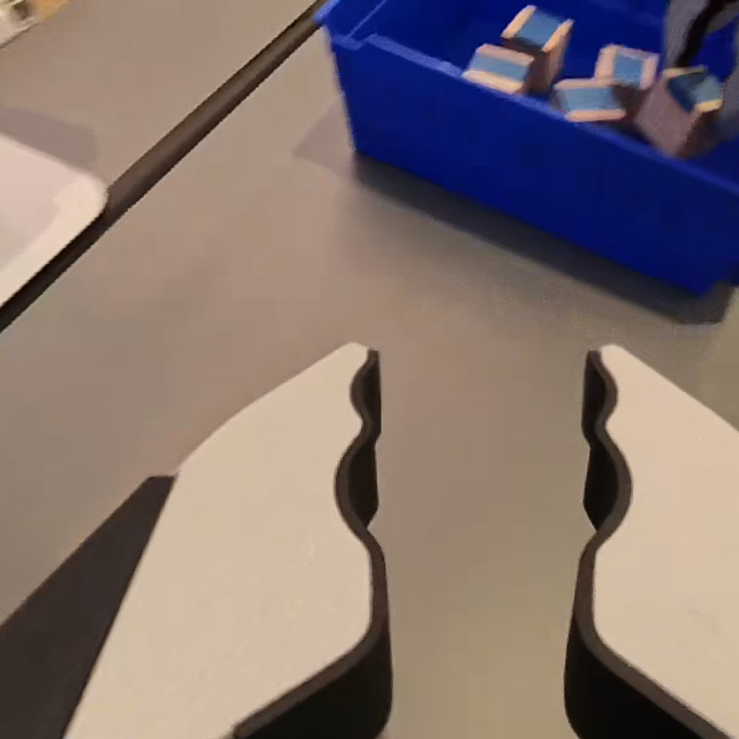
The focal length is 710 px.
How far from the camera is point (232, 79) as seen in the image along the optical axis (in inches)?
22.13

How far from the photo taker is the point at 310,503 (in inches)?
3.57

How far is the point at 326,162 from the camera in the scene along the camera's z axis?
0.513 m

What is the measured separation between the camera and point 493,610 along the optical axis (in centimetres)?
34.3

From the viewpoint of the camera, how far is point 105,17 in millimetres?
604

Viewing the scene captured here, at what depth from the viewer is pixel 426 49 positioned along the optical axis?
552mm

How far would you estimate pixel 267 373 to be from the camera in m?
0.423

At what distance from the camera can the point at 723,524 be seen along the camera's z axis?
80mm
